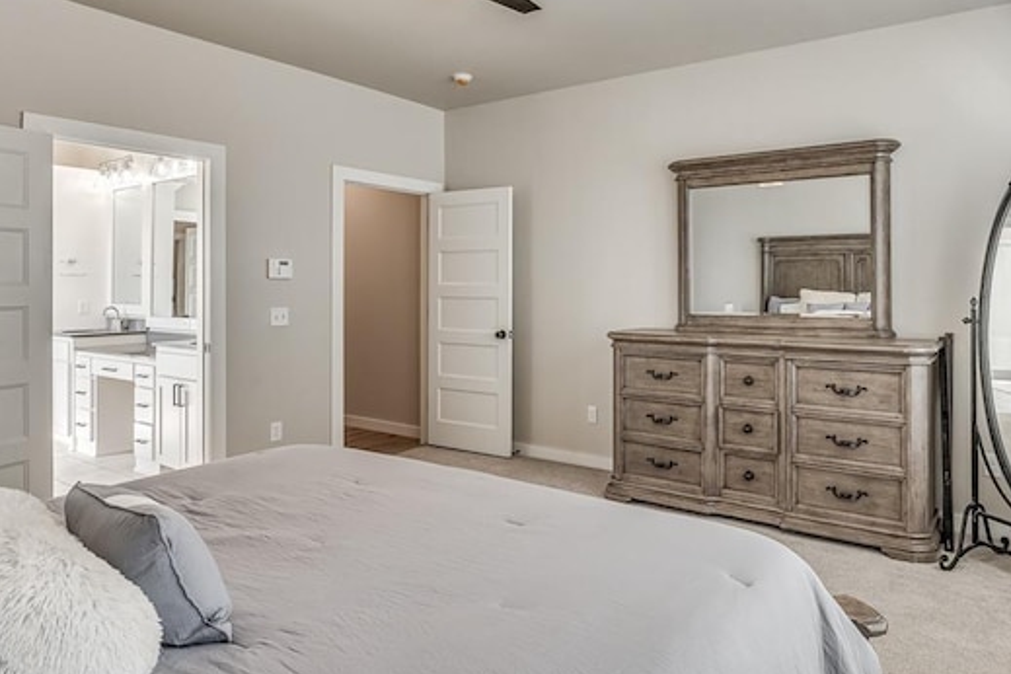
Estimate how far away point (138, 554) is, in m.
1.122
